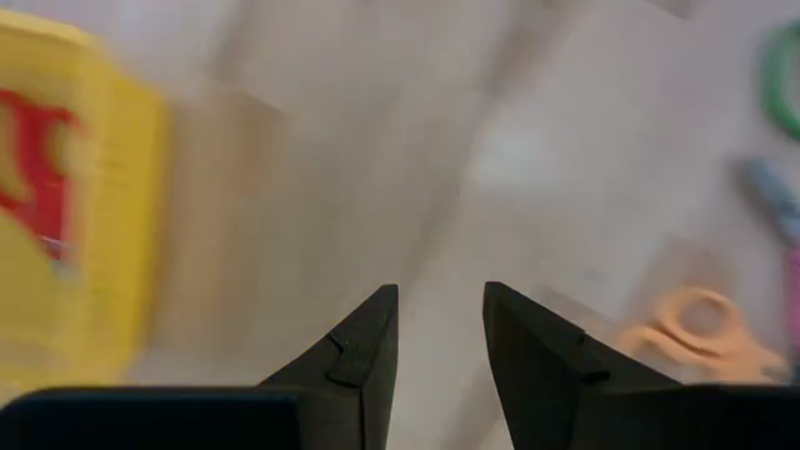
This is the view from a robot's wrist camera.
Suppose the image is mirrored so that its top and bottom trade places. Is the yellow basket seen at (54,55) then on the right or left side?
(A) right (B) left
-> B
Which side of the gripper, from the camera's view, would an incorrect description put the red scissors seen at (40,211) on, right or left?
(A) left (B) right
-> B
For a narrow frame that holds only half the photo, right or left, which half should go in so the part of the yellow basket seen at (54,55) is excluded?
(A) left (B) right
-> B
If you pull the red scissors seen at (40,211) toward the centre of the photo, on which side of it are you, left or right?
(A) left (B) right
-> B
